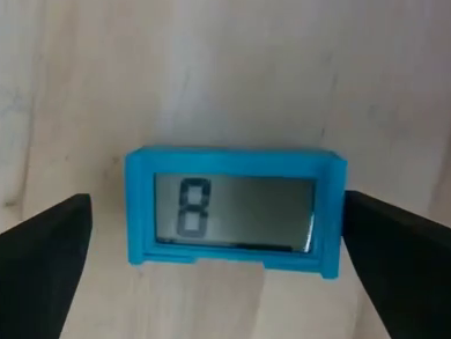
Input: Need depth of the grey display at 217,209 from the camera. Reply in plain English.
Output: Measured from the camera, the grey display at 217,209 is 11.7 centimeters away.
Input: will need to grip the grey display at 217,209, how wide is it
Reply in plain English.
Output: The true width of the grey display at 217,209 is 2.2 centimeters.
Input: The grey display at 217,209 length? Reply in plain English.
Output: At full length, the grey display at 217,209 measures close to 4.8 centimeters.
